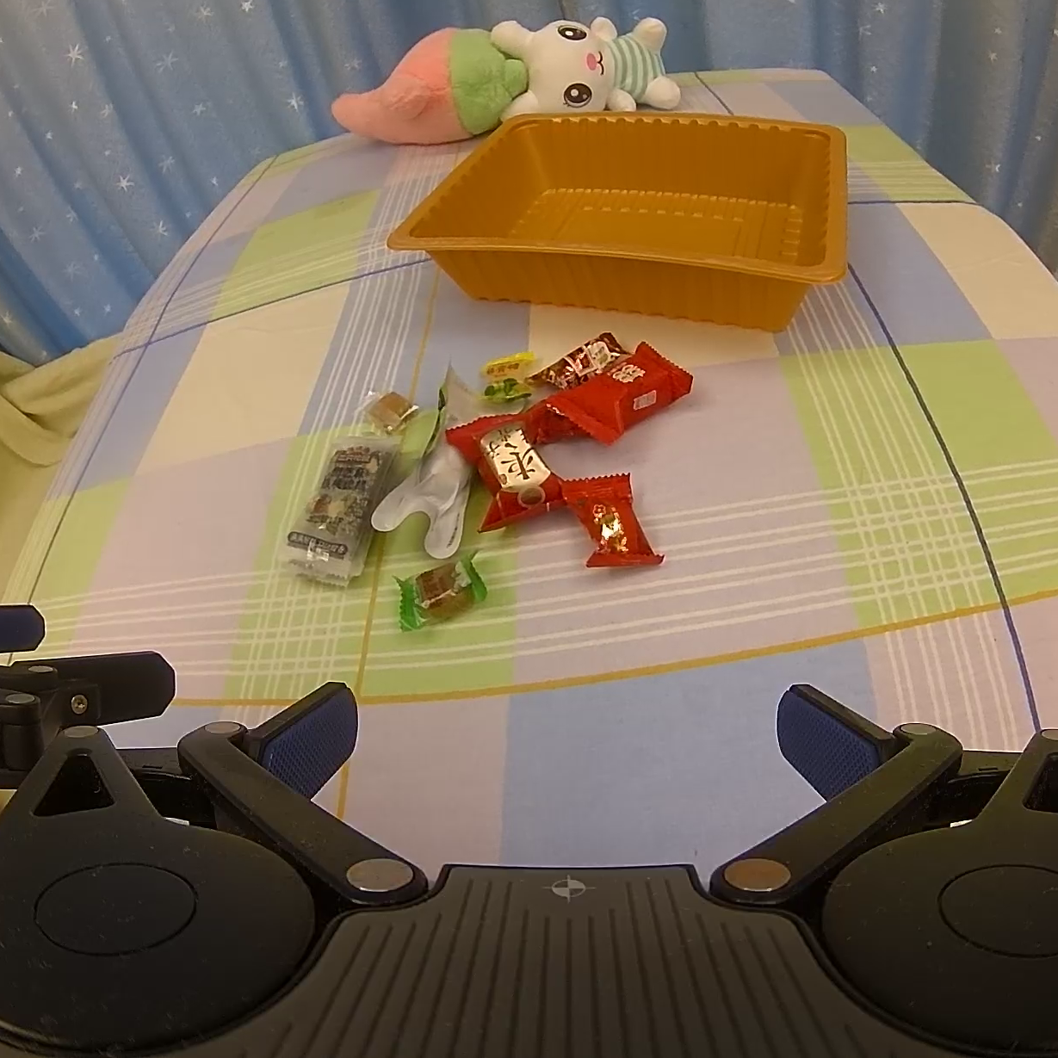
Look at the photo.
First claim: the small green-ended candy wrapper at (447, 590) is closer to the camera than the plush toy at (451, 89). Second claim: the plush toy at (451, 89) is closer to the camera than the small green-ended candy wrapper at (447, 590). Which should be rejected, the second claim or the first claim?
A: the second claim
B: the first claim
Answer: A
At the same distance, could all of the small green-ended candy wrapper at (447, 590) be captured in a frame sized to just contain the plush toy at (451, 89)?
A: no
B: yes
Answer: B
